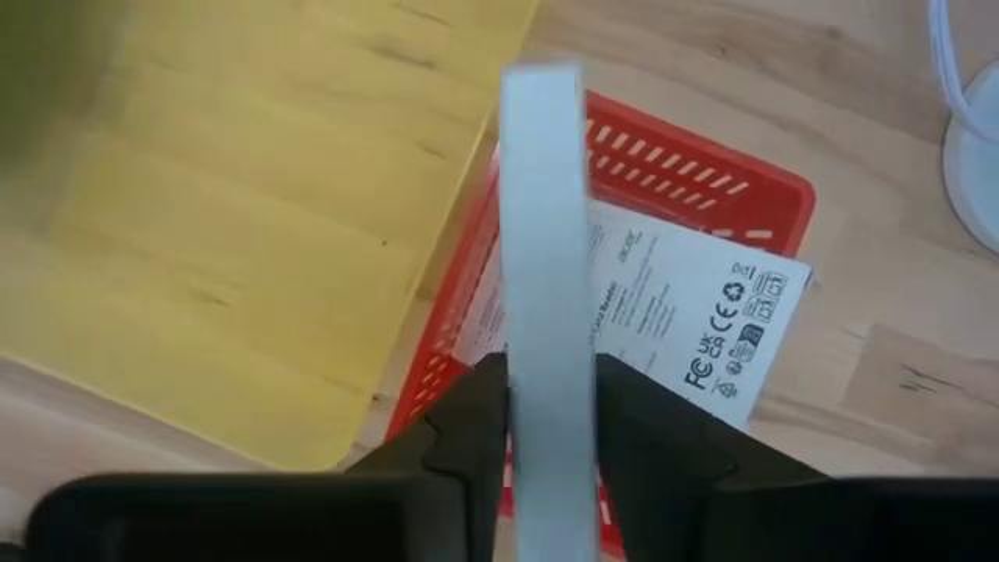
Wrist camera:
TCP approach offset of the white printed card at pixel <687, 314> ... 68 mm
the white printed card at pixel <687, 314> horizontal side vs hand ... Right
